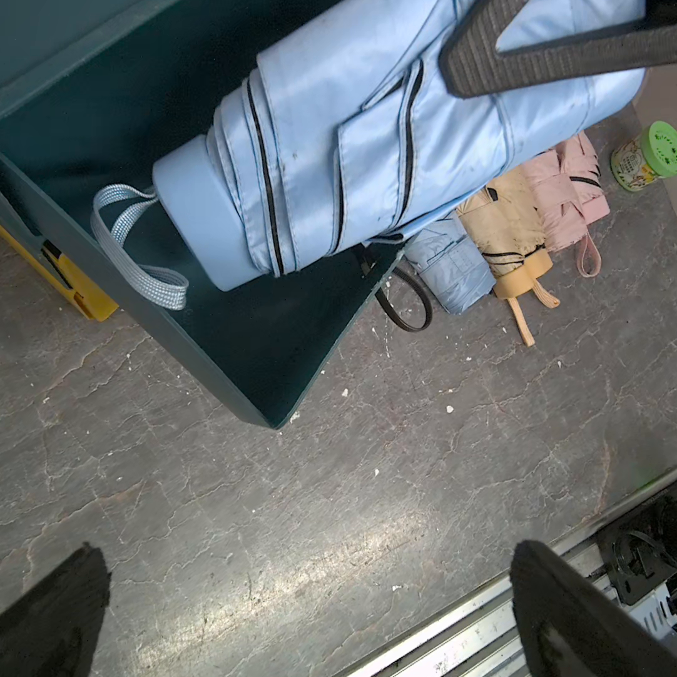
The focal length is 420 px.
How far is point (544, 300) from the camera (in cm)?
47.0
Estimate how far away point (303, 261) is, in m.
0.146
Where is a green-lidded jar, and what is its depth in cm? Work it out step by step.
Location: (650, 157)
Endpoints: (634, 138), (662, 178)
Apparent span = √((662 - 634)² + (178 - 138)²) = 49 px
True span ≈ 5.9 cm
Depth = focal length × true span / apparent span = 420 × 5.9 / 49 = 50.6 cm
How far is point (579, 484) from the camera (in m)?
0.453
